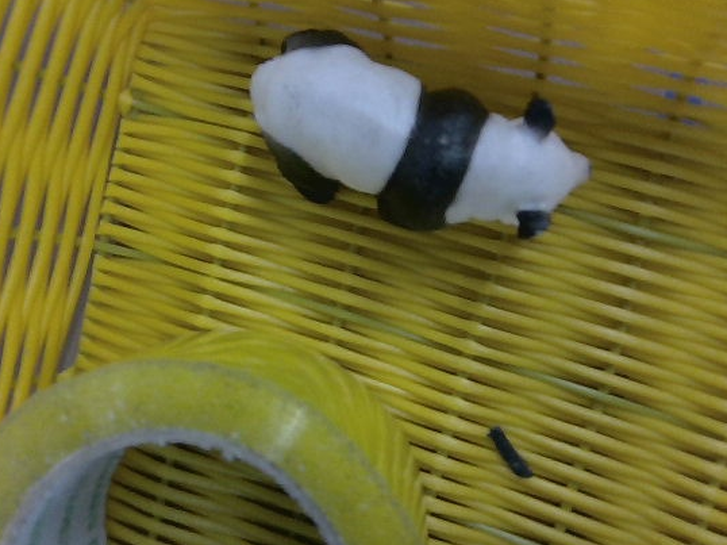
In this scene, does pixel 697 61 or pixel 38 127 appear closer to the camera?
pixel 697 61

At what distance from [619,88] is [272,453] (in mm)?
124

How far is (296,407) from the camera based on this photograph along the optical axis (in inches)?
5.07

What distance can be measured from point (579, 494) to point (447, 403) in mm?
42

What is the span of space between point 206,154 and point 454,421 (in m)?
0.10

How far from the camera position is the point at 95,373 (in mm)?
133

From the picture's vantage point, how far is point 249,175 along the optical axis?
181 millimetres

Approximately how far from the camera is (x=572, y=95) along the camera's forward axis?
0.17m

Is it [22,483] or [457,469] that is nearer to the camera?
[22,483]

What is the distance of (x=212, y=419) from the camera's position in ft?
0.42

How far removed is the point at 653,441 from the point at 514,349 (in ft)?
0.14

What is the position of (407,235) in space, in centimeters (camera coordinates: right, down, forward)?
(1.2, -1.0, 17.4)

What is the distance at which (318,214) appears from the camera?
0.583 ft

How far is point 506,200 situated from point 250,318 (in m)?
0.08

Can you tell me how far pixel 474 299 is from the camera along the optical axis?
173 millimetres

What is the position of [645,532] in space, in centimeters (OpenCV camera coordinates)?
(7.4, 6.8, 16.8)

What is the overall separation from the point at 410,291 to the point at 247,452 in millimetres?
67

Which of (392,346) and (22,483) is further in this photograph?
(392,346)

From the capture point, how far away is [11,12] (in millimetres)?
153

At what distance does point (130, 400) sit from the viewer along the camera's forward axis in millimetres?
129

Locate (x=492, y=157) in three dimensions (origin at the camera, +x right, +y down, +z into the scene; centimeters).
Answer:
(2.7, -2.4, 13.2)
